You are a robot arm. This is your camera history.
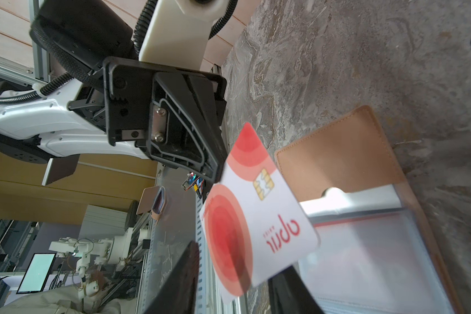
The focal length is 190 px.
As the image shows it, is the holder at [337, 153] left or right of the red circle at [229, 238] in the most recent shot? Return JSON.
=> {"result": "right"}
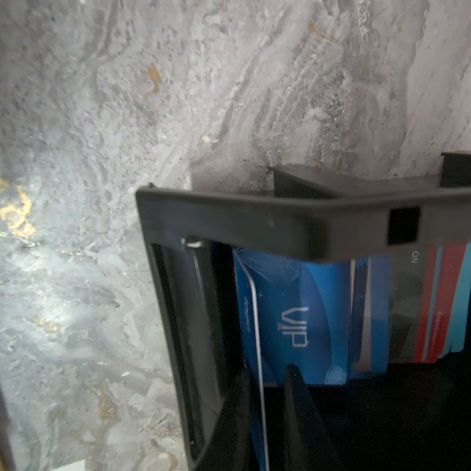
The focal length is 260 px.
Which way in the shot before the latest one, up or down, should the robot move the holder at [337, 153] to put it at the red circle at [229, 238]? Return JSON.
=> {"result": "down"}
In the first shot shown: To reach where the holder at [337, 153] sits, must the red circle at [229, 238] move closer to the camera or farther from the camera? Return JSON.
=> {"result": "farther"}
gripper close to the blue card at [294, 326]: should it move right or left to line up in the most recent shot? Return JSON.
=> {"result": "right"}
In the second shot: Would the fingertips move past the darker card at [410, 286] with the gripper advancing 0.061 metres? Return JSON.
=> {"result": true}
